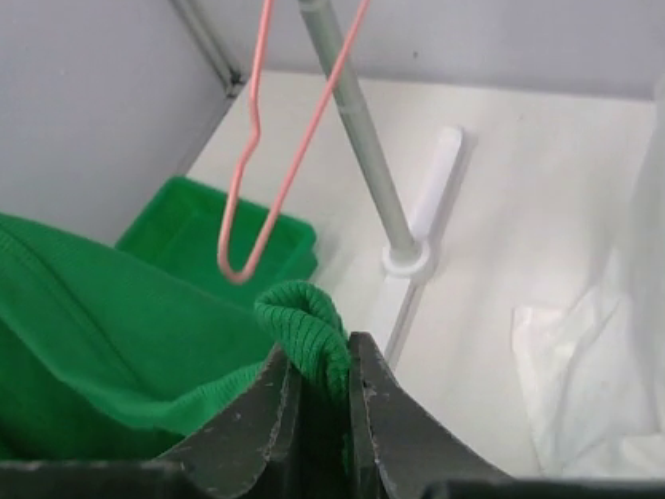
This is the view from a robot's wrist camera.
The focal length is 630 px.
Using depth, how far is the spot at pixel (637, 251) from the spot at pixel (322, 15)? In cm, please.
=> 31.4 centimeters.
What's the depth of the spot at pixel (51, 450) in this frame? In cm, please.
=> 24.4 centimeters.
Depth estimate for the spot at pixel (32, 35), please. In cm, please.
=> 74.9 centimeters.
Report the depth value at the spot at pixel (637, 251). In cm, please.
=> 50.8 centimeters.
